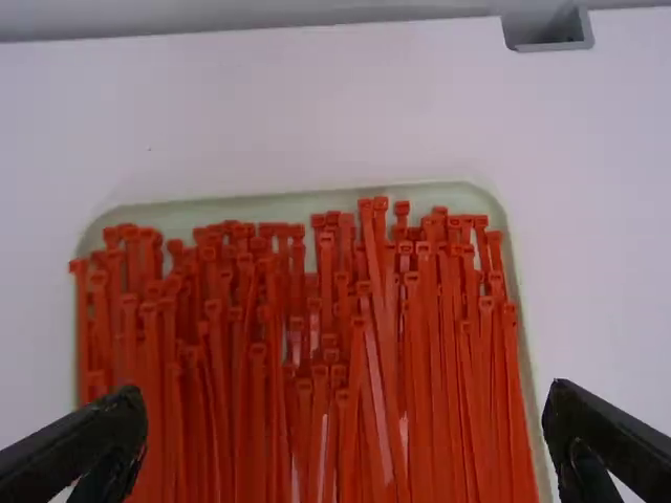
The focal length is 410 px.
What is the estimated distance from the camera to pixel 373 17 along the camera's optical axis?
0.302 m

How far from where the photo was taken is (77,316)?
0.231 meters

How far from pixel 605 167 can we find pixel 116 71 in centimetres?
33.9

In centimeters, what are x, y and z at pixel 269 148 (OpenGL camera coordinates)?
(-4.9, 7.0, -26.8)

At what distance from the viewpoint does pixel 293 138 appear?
0.887ft

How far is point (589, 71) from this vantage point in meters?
0.293

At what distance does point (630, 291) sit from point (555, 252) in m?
0.055

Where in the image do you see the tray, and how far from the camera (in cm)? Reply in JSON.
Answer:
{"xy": [295, 197], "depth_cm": 25.8}

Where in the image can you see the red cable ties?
(315,345)

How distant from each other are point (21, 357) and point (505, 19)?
0.393 m

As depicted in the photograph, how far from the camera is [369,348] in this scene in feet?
0.774

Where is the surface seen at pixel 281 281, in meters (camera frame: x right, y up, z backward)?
(-0.038, -0.015, -0.246)

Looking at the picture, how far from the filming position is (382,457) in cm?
22.7

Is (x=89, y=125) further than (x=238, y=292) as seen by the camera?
Yes

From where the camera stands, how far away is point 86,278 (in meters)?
0.232

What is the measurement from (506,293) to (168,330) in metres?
0.201

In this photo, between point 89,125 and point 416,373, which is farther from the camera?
point 89,125

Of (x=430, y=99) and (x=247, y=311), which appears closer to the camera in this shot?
(x=247, y=311)

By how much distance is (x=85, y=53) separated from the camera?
0.274 m
